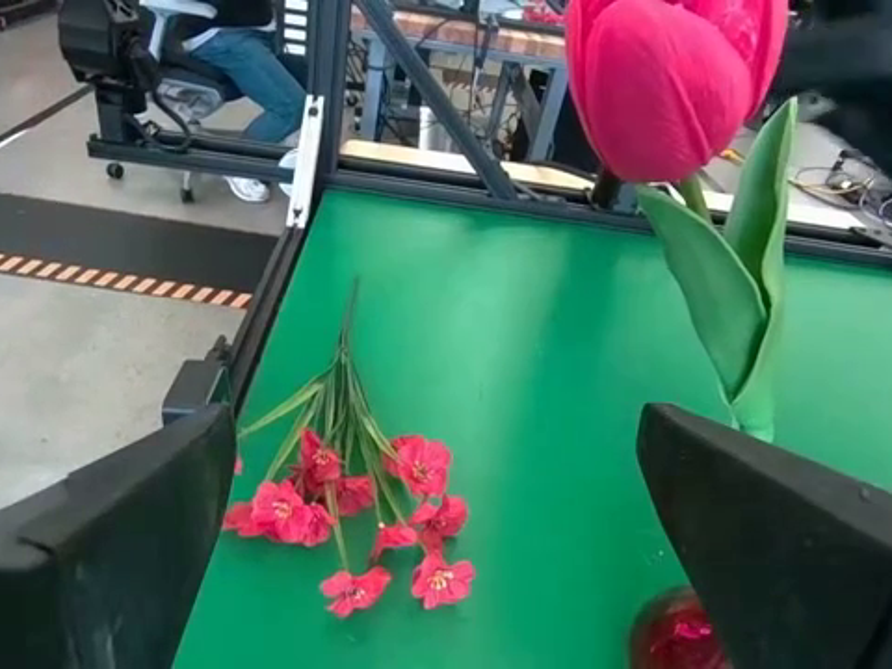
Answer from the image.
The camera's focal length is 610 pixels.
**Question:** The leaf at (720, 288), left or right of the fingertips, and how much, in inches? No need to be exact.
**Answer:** 3 inches right.

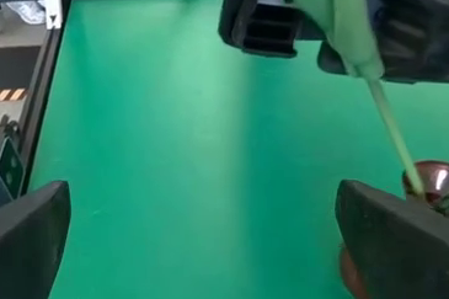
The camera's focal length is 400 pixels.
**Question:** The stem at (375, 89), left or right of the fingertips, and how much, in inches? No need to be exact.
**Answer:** 3 inches right.

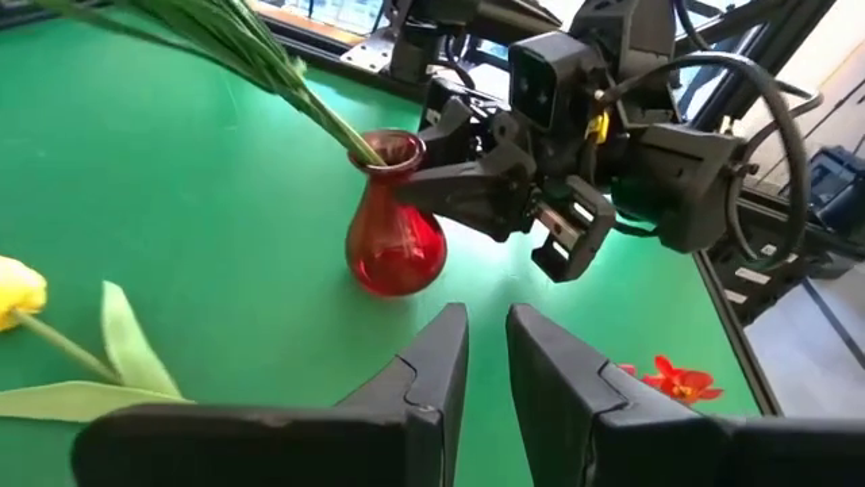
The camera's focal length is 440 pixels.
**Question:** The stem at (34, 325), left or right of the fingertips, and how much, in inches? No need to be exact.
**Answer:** 9 inches left.

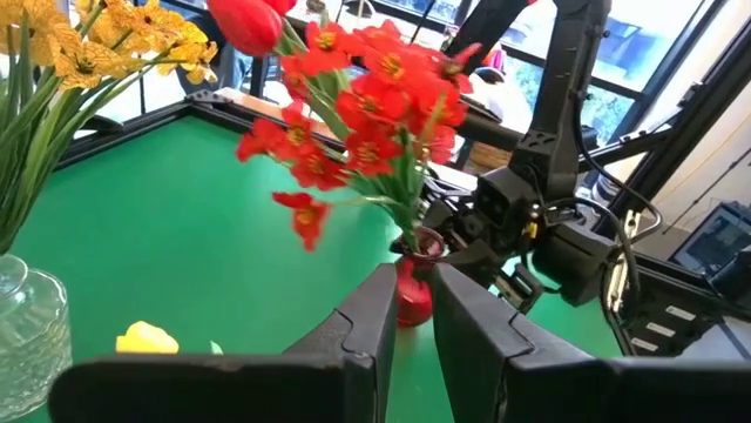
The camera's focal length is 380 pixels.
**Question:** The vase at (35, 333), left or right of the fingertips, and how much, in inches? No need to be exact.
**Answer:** 8 inches left.

